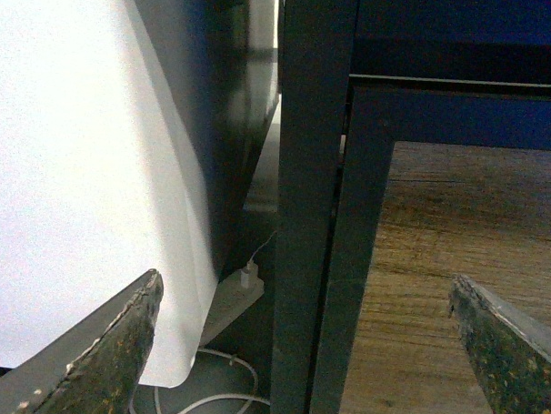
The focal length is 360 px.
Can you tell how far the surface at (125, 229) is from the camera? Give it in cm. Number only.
23.2
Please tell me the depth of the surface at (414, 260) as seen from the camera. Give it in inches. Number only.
10.6
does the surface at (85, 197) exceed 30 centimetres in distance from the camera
nope
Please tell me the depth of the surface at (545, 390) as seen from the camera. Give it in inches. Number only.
2.7
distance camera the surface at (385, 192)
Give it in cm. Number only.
22.1
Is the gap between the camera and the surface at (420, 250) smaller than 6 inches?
nope
